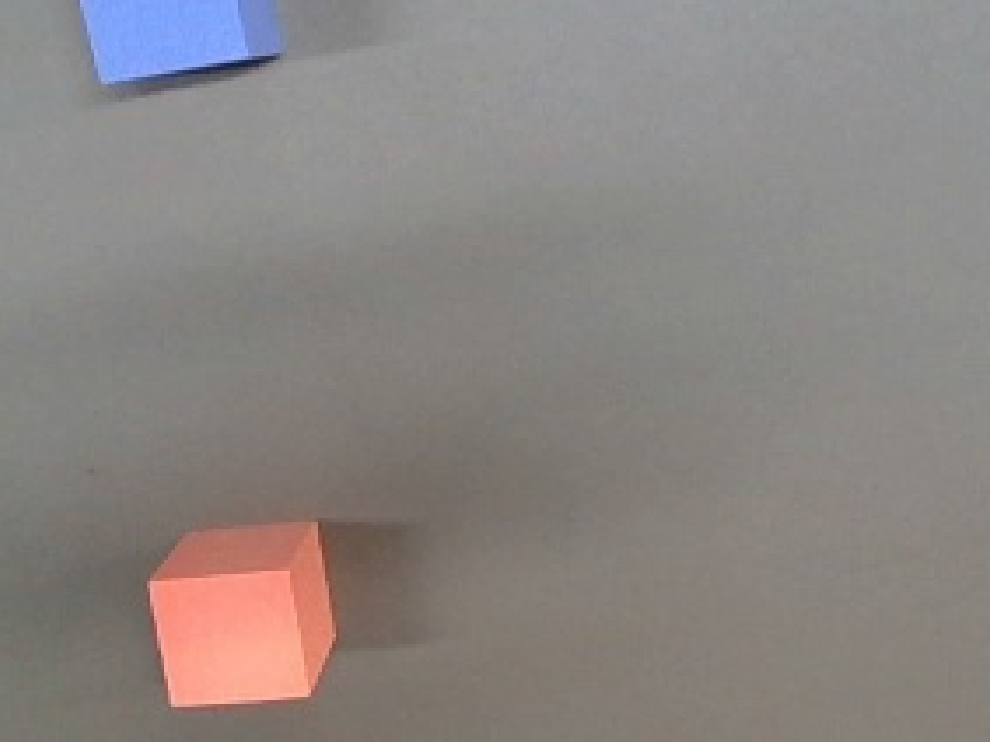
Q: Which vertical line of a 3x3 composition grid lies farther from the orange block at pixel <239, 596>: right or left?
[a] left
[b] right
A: [b] right
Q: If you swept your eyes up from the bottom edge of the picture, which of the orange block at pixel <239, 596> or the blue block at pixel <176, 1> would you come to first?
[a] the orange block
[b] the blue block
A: [a] the orange block
